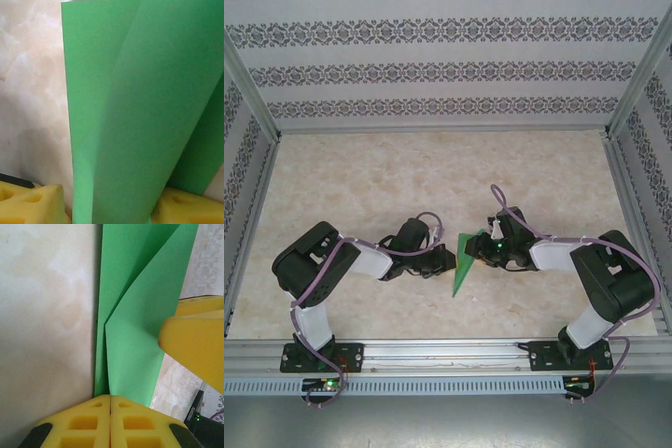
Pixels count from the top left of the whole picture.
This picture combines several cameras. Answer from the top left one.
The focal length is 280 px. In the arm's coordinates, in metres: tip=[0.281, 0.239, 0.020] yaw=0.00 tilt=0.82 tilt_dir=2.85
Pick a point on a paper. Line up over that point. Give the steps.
Paper: pixel (178, 63)
Where the gripper would land: (110, 198)
Error right in the picture ~ 0.027 m
Error up in the picture ~ 0.049 m
Picture right, in the arm's axes = (cos(yaw), sin(yaw)) = (cos(0.00), sin(0.00)) = (1.000, 0.000)
Picture up, in the arm's axes = (-sin(yaw), cos(yaw)) = (0.000, 1.000)
Move = error right * picture right + error up * picture up = 0.027 * (1.000, 0.000) + 0.049 * (0.000, 1.000) = (0.027, 0.049) m
Target = tip + move = (0.281, 0.239) + (0.027, 0.049) = (0.308, 0.288) m
Length of the move = sqrt(0.027**2 + 0.049**2) = 0.056 m
Already lined up (within 0.02 m)? 0.056 >= 0.02, so no
